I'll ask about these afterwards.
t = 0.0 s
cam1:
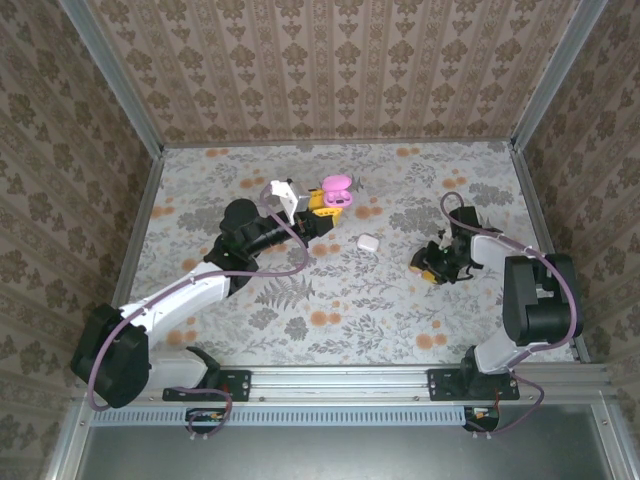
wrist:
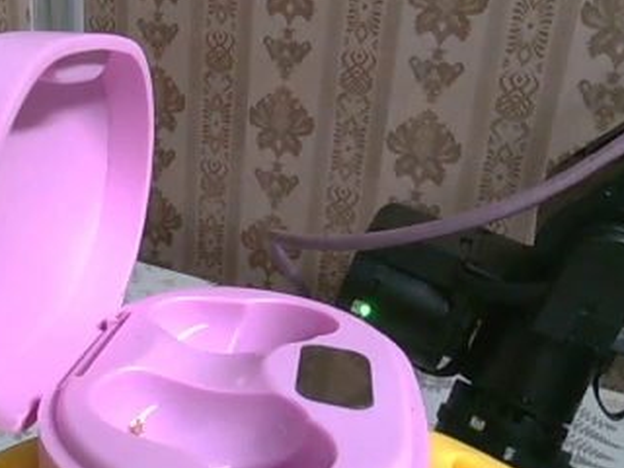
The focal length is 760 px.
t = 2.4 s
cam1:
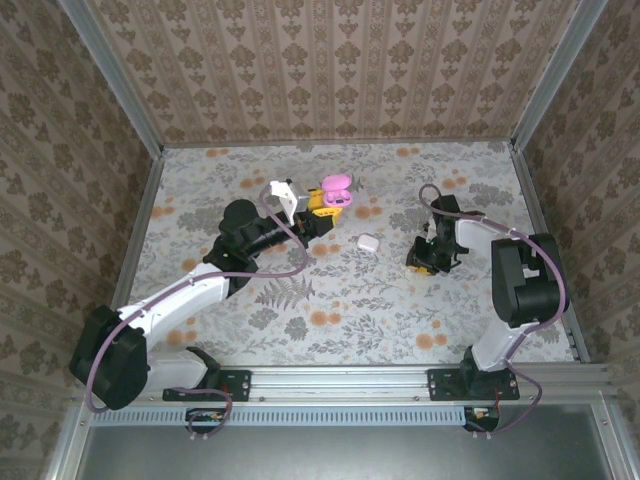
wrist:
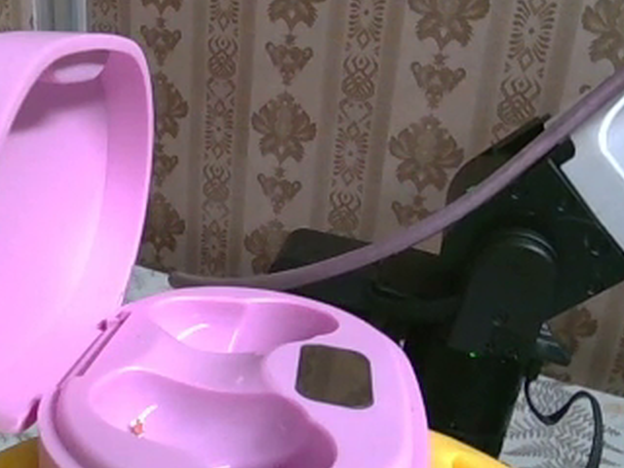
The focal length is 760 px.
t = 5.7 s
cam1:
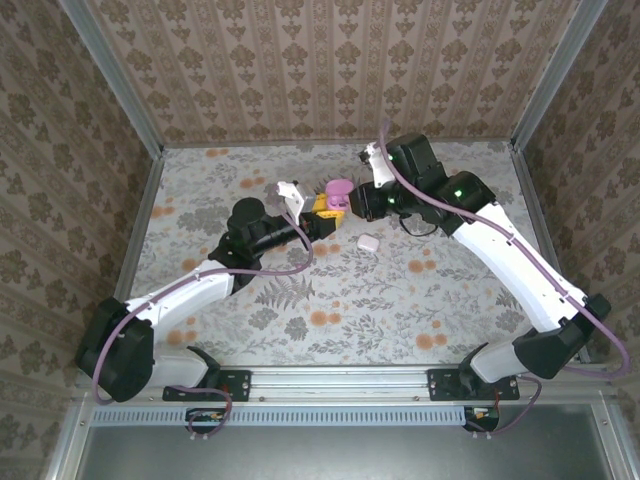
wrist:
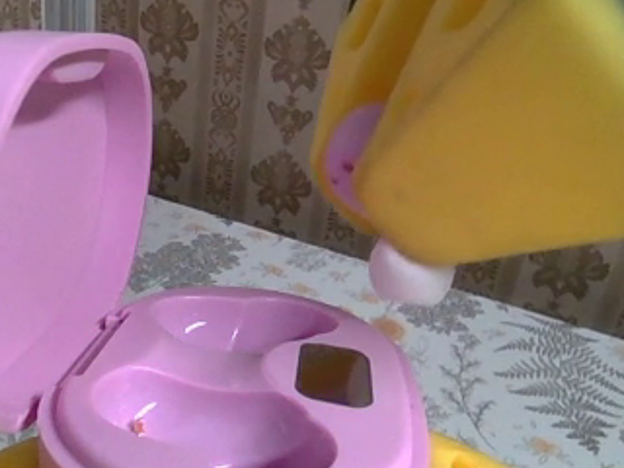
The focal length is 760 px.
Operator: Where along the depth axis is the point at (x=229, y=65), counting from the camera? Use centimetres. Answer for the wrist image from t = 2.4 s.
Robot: 74.8cm.
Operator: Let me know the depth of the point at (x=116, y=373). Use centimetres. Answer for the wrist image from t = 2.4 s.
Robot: 8.6cm.
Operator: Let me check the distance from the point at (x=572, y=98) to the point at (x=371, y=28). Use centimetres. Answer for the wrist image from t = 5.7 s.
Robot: 4.9cm.
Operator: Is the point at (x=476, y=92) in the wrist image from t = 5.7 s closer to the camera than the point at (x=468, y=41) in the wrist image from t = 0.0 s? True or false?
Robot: True.
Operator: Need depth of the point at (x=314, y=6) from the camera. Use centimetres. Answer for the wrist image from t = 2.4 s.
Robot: 69.8cm.
